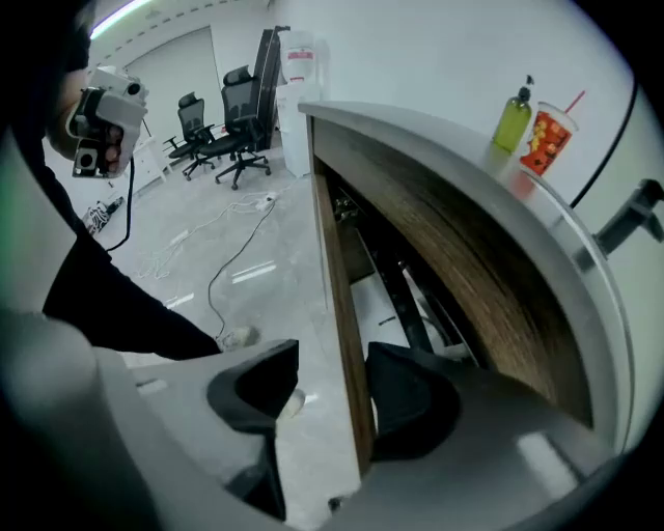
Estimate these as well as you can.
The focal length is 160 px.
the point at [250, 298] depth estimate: 0.763 meters.
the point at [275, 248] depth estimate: 0.934 meters.
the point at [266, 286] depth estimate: 0.802 meters.
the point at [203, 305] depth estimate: 0.717 meters.
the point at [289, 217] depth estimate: 1.077 meters.
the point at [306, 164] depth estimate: 1.305 meters.
